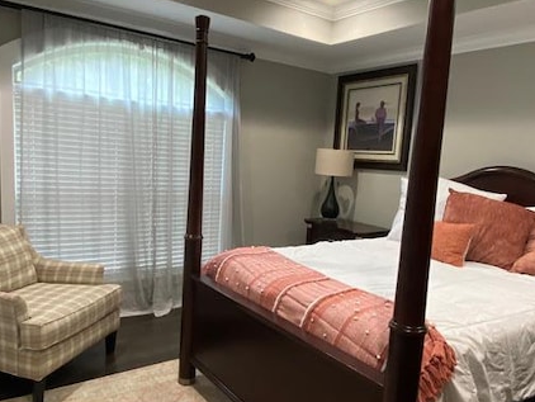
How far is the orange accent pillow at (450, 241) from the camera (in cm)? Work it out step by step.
Edges: (453, 222), (453, 266)
Physical span ≈ 28.8 cm
Span in pixels = 266 - 222 = 44 px
Focal length ≈ 450 px
Depth = focal length * physical span / span in pixels = 450 * 28.8 / 44 = 294.5 cm
